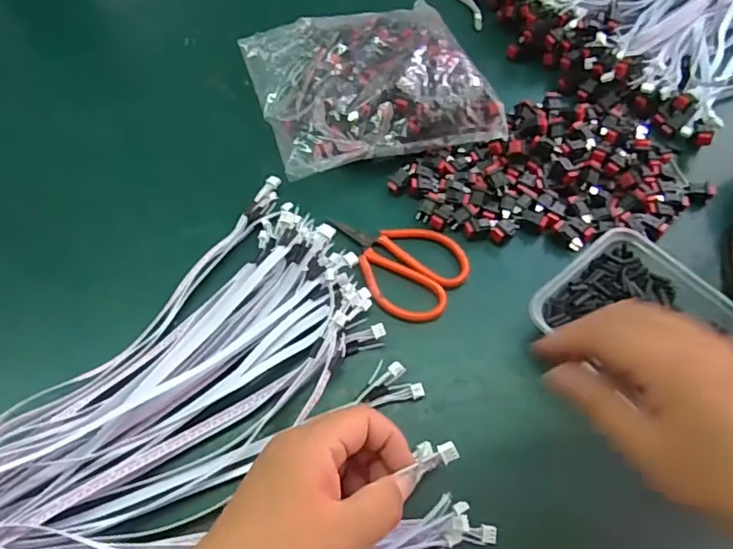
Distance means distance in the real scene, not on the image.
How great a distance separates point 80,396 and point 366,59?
1.116ft

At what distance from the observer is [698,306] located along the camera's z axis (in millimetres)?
371

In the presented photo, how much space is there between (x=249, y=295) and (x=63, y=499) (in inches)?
6.49

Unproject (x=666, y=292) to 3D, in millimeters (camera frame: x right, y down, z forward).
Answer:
(208, 12, 378)

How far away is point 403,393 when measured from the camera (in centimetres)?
35.9

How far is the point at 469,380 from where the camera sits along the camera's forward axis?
0.369 m

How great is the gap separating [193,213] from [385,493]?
0.285m

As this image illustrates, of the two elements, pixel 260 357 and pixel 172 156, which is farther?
pixel 172 156

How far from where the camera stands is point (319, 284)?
1.251 ft

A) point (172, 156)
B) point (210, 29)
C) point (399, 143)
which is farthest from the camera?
point (210, 29)

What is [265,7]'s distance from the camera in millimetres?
564

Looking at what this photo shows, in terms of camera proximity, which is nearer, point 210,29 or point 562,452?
point 562,452

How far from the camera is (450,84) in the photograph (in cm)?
44.4

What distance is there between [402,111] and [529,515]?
0.308 meters

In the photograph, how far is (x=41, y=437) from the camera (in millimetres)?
321

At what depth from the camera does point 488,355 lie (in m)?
0.377

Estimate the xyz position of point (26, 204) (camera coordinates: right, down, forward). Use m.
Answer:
(-0.287, -0.059, 0.445)

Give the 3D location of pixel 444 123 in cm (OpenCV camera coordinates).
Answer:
(6.4, -12.4, 44.1)

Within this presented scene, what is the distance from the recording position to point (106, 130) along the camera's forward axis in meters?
0.496

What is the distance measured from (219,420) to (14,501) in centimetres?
12.0

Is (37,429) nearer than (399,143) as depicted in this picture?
Yes

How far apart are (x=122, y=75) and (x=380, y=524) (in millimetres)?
483

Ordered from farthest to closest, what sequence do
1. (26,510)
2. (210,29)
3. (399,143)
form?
1. (210,29)
2. (399,143)
3. (26,510)
